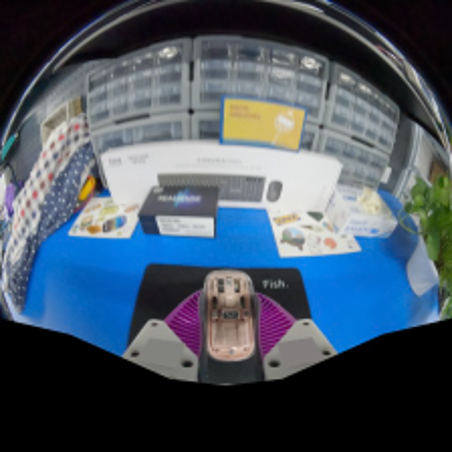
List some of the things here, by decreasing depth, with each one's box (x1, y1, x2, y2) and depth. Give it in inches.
1. clear plastic drawer cabinet: [319, 129, 389, 190]; 14.4 in
2. sticker sheet: [69, 198, 139, 238]; 14.1 in
3. sticker sheet: [268, 210, 361, 258]; 13.6 in
4. clear plastic drawer cabinet: [192, 111, 319, 151]; 13.0 in
5. clear plastic drawer cabinet: [91, 113, 190, 167]; 12.9 in
6. white tissue box: [325, 190, 398, 238]; 12.5 in
7. black box: [139, 186, 218, 238]; 11.8 in
8. yellow card: [220, 97, 307, 151]; 10.5 in
9. black mouse pad: [129, 264, 311, 343]; 9.7 in

